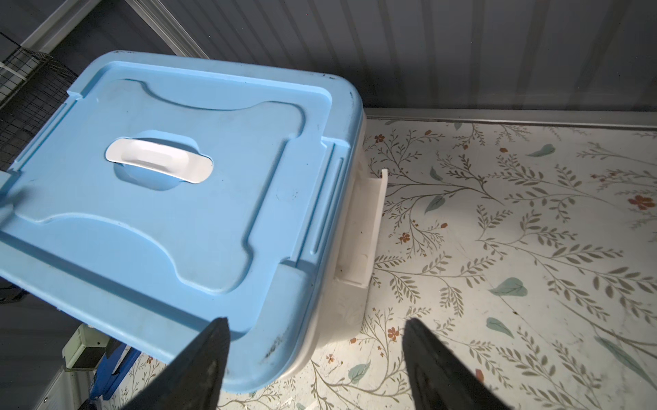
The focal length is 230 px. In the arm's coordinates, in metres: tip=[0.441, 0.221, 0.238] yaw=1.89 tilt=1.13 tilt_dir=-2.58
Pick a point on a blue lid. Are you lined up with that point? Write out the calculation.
Blue lid: pixel (149, 252)
Spot straight below the gripper: (404, 352)
Error right in the image ~ -0.137 m
Error up in the image ~ 0.056 m
Image right, in the arm's axes = (cos(yaw), sin(yaw)) = (cos(1.89), sin(1.89)) = (-0.314, 0.949)
Image up, in the arm's axes = (-sin(yaw), cos(yaw)) = (-0.949, -0.314)
Move = error right * image right + error up * image up = -0.137 * (-0.314, 0.949) + 0.056 * (-0.949, -0.314) = (-0.010, -0.148) m
Target = tip + move = (0.441, 0.221) + (-0.010, -0.148) = (0.431, 0.073) m
Distance to move = sqrt((-0.010)**2 + (-0.148)**2) = 0.148 m
Lined up (within 0.02 m)? 0.148 >= 0.02, so no
